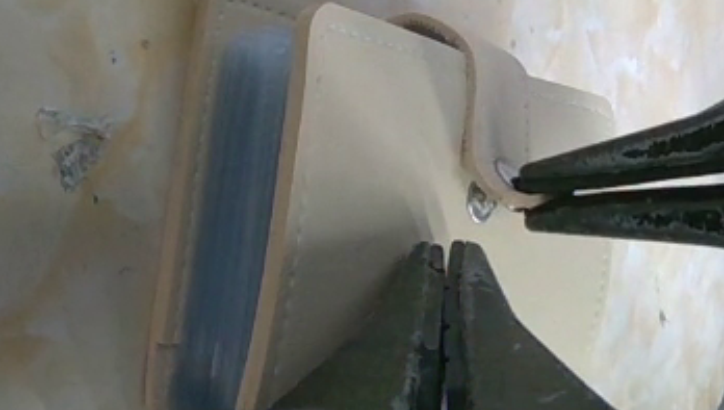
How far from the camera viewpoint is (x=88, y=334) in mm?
133

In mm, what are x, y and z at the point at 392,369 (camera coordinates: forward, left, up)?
(92, -3, -16)

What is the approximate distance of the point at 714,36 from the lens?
345 mm

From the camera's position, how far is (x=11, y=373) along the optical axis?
4.90 inches

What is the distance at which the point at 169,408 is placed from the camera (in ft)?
0.47

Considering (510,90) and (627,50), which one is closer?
(510,90)

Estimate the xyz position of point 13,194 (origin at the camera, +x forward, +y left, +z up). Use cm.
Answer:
(12.2, 4.5, 0.2)

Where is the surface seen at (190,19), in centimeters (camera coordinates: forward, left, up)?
(14.1, 2.6, 2.9)

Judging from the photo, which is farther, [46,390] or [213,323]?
[213,323]

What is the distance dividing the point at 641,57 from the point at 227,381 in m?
0.19

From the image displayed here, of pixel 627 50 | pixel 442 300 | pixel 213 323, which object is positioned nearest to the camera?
pixel 442 300

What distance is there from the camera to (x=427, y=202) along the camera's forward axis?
5.83 inches

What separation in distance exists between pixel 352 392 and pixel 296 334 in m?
0.04

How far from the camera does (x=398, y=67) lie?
0.454 ft

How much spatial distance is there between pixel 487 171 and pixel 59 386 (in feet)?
0.25

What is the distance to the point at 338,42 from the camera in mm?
126

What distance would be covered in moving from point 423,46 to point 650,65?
174mm

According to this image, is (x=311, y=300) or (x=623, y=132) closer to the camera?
(x=311, y=300)

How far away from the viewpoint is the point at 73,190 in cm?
12.9

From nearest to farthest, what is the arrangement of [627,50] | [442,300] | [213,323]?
[442,300] < [213,323] < [627,50]

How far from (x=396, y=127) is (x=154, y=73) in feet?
0.12

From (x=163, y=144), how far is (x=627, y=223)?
7.3 centimetres

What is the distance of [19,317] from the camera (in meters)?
0.12
